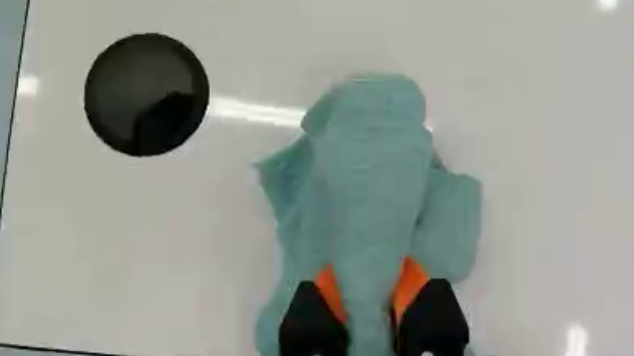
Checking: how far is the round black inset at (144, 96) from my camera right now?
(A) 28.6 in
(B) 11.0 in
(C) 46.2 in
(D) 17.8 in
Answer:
(B) 11.0 in
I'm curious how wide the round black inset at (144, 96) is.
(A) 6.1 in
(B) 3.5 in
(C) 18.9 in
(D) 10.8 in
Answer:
(B) 3.5 in
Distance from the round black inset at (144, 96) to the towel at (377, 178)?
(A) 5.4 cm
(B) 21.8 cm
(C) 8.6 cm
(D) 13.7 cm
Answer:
(B) 21.8 cm
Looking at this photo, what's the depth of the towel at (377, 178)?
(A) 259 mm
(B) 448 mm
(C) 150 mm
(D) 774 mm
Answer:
(C) 150 mm
